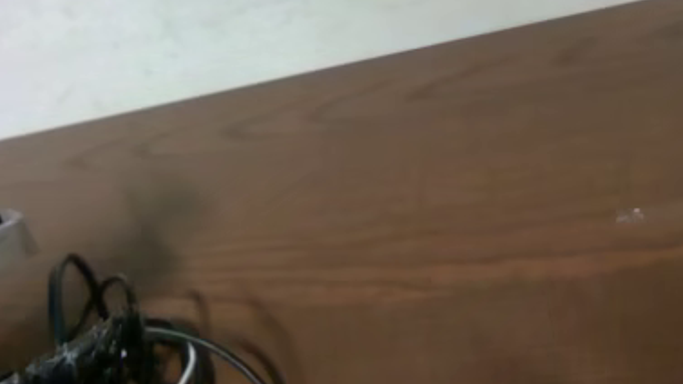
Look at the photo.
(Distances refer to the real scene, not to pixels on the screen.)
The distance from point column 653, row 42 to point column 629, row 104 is 9.9cm.
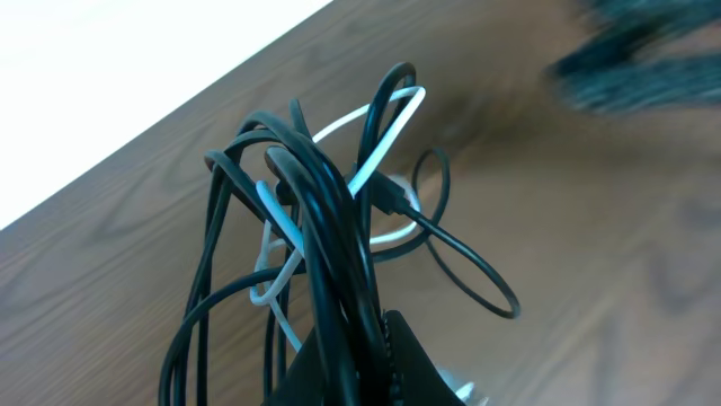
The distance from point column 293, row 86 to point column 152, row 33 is 17.0cm.
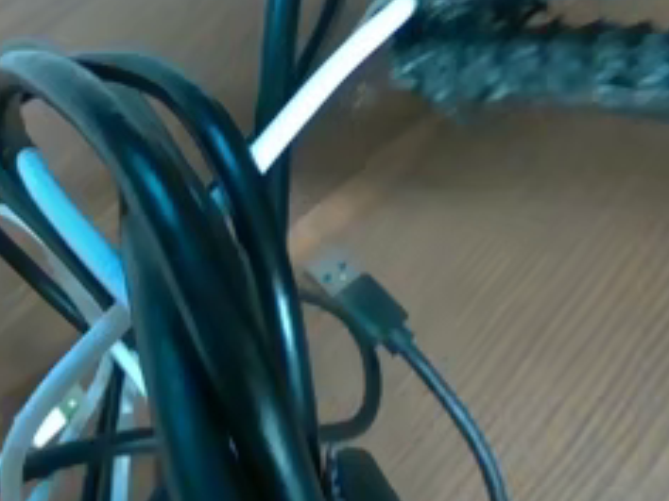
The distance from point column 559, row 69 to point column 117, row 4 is 37.4cm.
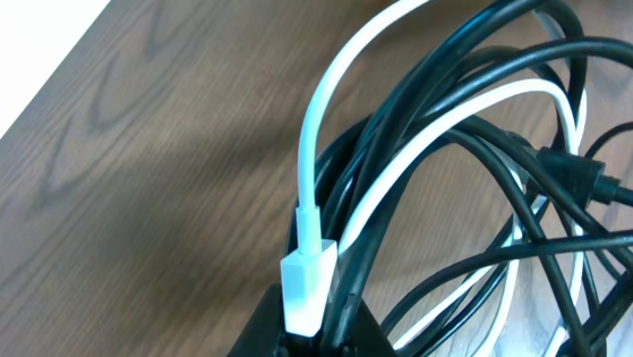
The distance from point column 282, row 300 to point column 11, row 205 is 42.2cm.
